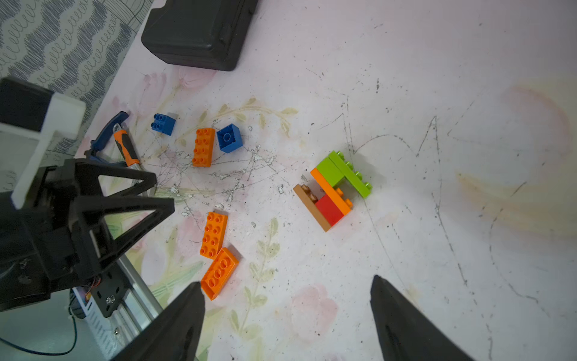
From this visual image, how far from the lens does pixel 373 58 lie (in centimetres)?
27.9

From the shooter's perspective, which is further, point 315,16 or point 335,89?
point 315,16

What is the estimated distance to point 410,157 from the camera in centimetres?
24.4

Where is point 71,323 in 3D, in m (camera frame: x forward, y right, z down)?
(0.398, -0.422, 0.271)

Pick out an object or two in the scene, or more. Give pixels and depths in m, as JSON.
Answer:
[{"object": "upturned blue square", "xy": [229, 137], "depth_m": 0.328}, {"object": "floral mat", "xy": [437, 93], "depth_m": 0.244}, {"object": "orange-handled wrench", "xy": [125, 146], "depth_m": 0.419}, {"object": "black case", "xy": [200, 31], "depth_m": 0.318}]

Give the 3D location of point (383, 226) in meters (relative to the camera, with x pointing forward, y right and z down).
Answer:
(0.243, 0.117, 0.055)

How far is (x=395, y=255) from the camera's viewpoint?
233mm

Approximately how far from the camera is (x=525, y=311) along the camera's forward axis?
7.47 inches

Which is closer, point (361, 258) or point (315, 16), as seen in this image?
point (361, 258)

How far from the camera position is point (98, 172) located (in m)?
0.24

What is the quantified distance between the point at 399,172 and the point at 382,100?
9.2cm

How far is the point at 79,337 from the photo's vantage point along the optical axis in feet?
1.26

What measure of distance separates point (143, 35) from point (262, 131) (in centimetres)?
28.8

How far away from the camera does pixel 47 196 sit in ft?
0.59

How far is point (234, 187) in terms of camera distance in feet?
1.07

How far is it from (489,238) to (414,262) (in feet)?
0.24

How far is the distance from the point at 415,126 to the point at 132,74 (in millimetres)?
591

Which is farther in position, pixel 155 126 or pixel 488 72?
pixel 155 126
